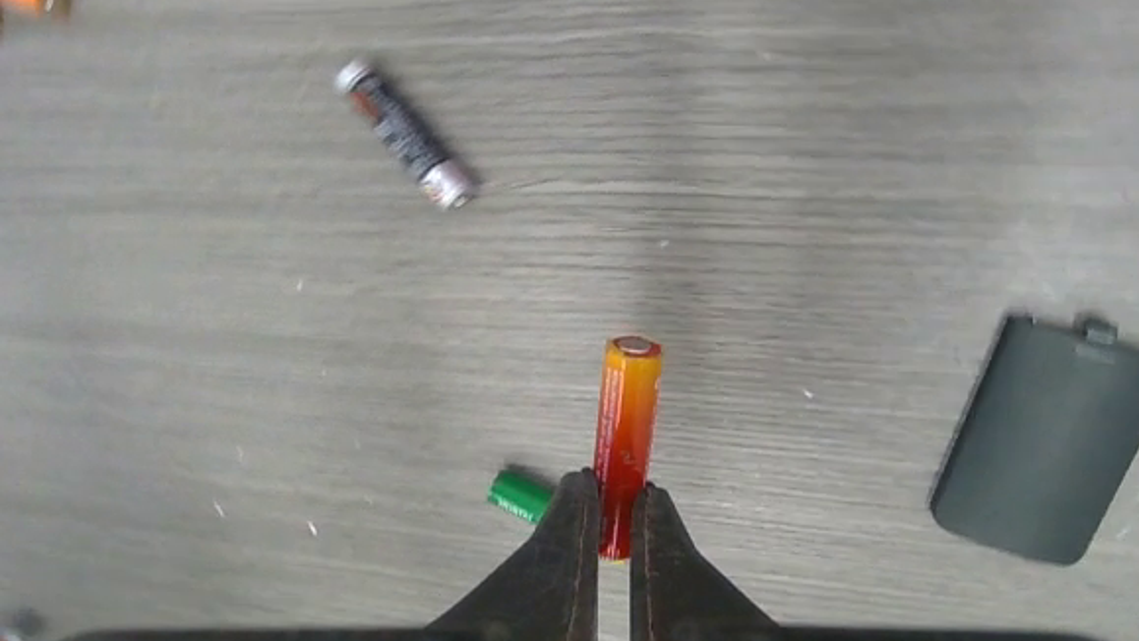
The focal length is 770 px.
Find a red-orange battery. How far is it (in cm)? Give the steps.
Pixel: (632, 358)
Edge pixels: (612, 559), (635, 336)
Apparent size = √((635 − 612)² + (559 − 336)²) = 224 px
True size ≈ 4.0 cm
Distance from the camera = focal length × true size / apparent size = 770 × 4.0 / 224 = 13.8 cm
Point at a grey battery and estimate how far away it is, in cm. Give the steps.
Pixel: (447, 181)
Edge pixels: (347, 66), (464, 202)
Apparent size = √((464 − 347)² + (202 − 66)²) = 179 px
True size ≈ 4.3 cm
Distance from the camera = focal length × true size / apparent size = 770 × 4.3 / 179 = 18.5 cm
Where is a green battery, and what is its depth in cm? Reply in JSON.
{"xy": [518, 494], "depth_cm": 21.4}
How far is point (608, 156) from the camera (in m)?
0.190
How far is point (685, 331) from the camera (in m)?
0.199
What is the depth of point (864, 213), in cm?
18.1
